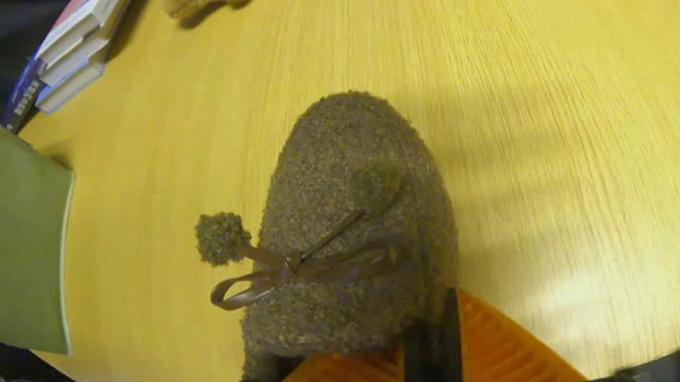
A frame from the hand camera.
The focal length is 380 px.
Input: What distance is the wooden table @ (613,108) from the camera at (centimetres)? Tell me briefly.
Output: Seen from the camera, the wooden table @ (613,108) lies at a depth of 19.7 cm.
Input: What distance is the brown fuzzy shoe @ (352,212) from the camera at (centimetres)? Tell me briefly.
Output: Seen from the camera, the brown fuzzy shoe @ (352,212) lies at a depth of 13.6 cm.
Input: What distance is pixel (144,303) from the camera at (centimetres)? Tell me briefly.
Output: Seen from the camera, pixel (144,303) lies at a depth of 28.5 cm.
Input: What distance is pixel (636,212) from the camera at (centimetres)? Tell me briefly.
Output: Seen from the camera, pixel (636,212) lies at a depth of 17.2 cm.
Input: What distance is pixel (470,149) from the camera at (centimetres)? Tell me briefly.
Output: Seen from the camera, pixel (470,149) lies at a depth of 22.8 cm.
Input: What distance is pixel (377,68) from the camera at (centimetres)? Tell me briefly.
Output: Seen from the camera, pixel (377,68) lies at a depth of 27.9 cm.
